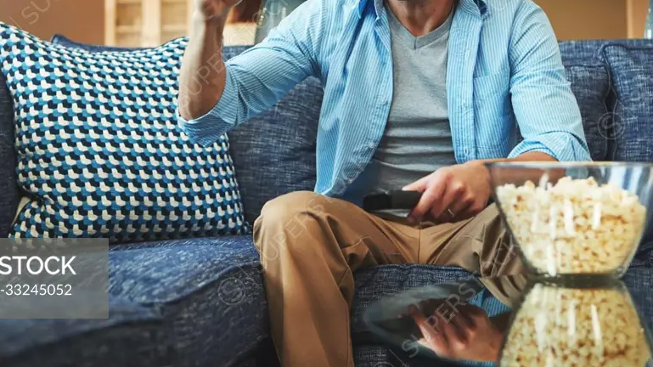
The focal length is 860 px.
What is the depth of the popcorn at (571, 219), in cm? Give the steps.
Opposite edges: (502, 210), (646, 210)
True size ≈ 16.4 cm
Size in pixels = 646 − 502 = 144 px
Distance from the camera = focal length × true size ÷ size in pixels = 860 × 16.4 ÷ 144 = 97.9 cm
